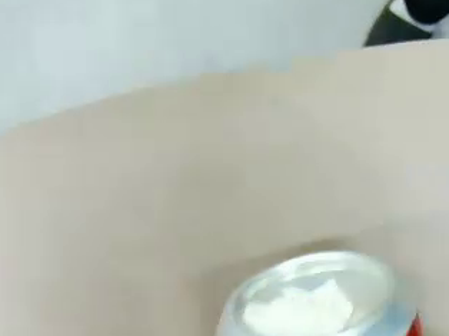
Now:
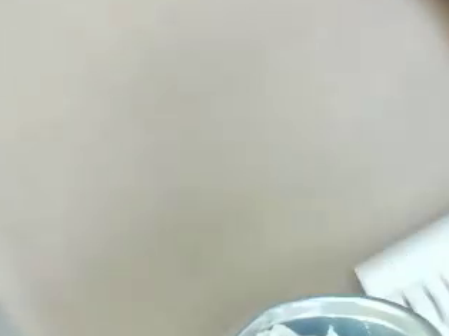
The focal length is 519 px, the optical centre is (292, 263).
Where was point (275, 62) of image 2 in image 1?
out of view
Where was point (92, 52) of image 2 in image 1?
out of view
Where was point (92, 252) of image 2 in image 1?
out of view
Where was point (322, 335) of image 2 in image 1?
moved
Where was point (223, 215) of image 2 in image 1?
out of view
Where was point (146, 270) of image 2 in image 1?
out of view
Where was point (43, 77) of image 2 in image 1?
out of view
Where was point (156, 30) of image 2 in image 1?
out of view
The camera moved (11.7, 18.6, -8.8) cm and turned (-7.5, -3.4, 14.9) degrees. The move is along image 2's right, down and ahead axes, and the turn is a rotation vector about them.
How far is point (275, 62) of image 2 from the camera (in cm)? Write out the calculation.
In image 1: out of view, so can't triangulate
Depth ~ 28.1 cm
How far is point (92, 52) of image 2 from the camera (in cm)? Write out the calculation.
In image 1: out of view, so can't triangulate
Depth ~ 27.2 cm
